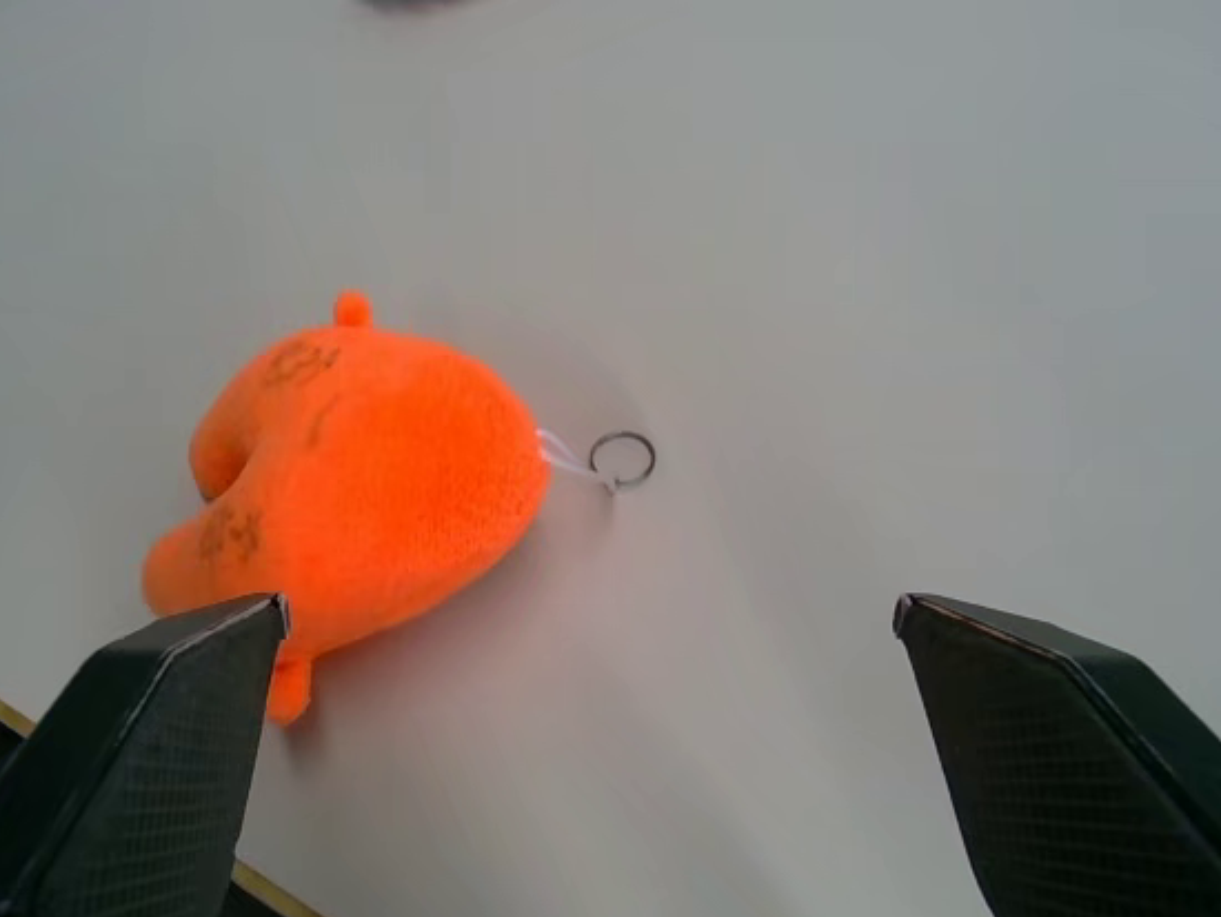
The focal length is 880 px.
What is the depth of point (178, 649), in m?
0.075
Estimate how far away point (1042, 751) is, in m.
0.075
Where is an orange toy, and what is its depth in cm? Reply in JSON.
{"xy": [351, 487], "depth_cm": 17.2}
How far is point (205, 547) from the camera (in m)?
0.178
